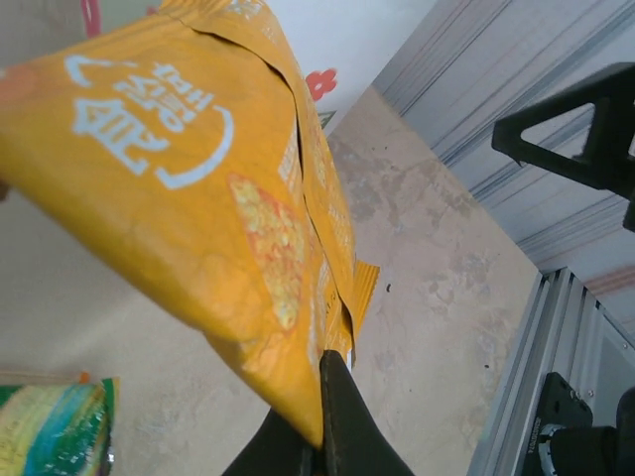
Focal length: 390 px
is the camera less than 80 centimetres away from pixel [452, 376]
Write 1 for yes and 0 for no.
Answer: 1
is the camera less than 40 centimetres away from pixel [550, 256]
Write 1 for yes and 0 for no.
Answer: 0
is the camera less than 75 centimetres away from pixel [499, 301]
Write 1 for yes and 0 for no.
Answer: 1
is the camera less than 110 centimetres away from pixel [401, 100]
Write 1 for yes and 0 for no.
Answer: 1
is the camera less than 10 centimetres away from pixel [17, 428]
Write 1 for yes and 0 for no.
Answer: 0
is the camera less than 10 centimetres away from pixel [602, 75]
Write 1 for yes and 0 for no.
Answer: 0
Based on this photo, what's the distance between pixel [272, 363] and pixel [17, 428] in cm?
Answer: About 20.1 centimetres.
